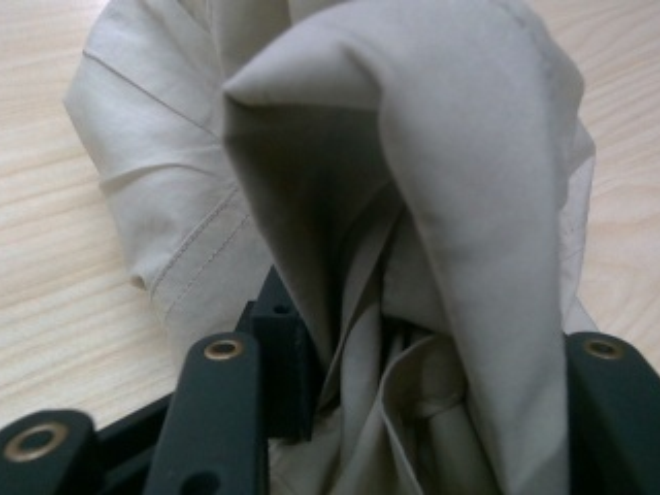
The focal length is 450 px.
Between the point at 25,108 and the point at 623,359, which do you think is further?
the point at 25,108

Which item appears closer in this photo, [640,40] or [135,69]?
[135,69]

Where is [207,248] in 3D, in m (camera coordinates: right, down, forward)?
(-0.026, 0.000, 0.095)

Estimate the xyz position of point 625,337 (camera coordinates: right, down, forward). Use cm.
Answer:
(10.1, 3.1, 14.8)

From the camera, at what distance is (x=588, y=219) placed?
0.578 feet

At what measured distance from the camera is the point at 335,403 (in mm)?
83

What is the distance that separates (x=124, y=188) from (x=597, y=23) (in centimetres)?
29.5

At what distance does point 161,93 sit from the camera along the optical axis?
10.8cm

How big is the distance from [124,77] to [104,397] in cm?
8.3

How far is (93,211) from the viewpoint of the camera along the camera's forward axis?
0.511 feet

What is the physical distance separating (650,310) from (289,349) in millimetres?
144

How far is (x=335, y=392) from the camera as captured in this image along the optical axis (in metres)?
0.082

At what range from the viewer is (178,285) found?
96 mm

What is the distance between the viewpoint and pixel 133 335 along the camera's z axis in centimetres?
13.3

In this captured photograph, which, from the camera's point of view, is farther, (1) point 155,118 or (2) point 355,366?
(1) point 155,118

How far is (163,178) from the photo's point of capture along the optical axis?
3.84 inches

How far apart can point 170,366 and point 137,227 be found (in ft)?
0.157
